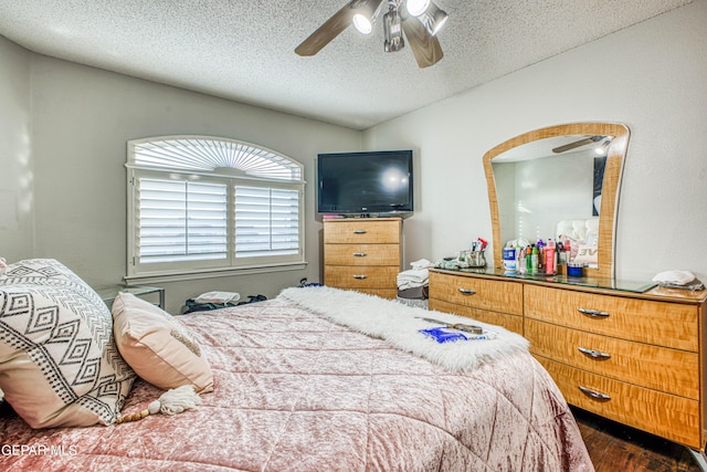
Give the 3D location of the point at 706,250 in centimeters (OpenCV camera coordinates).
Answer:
(200, 8, 179)

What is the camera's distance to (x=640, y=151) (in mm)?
2027

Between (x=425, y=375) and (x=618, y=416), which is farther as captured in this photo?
(x=618, y=416)

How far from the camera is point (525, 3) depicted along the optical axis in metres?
1.84

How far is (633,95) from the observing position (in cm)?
205

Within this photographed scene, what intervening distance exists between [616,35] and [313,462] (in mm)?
2966

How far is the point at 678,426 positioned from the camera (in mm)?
1524

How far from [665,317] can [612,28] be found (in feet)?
6.08

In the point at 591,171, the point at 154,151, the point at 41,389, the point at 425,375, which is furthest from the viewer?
the point at 154,151

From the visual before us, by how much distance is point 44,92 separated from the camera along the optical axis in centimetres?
234

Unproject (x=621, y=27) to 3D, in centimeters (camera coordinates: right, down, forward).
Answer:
(175, -137, 207)

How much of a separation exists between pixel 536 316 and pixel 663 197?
1053 mm

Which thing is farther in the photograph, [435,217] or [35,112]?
[435,217]

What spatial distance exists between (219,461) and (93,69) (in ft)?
10.3

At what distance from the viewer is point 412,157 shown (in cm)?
352

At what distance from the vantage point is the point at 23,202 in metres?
2.22

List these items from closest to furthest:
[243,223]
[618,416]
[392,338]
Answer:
1. [392,338]
2. [618,416]
3. [243,223]

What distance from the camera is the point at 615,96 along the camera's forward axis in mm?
2121

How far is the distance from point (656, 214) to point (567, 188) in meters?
0.54

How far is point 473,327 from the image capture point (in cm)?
143

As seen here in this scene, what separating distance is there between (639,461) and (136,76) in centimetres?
429

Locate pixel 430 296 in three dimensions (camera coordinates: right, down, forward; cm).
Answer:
(66, 52, 273)

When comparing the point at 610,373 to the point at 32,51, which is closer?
the point at 610,373
